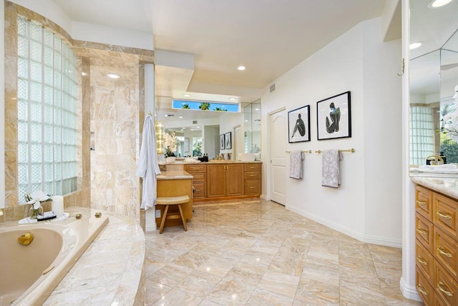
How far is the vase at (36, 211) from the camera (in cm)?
176.5
